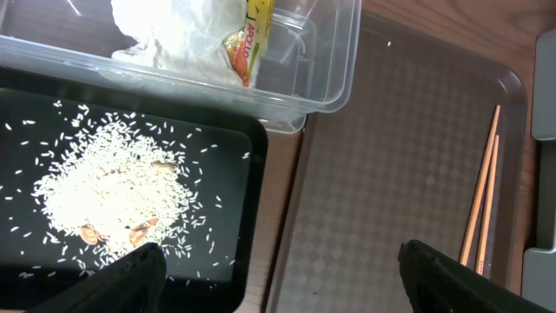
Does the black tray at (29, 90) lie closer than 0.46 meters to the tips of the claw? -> Yes.
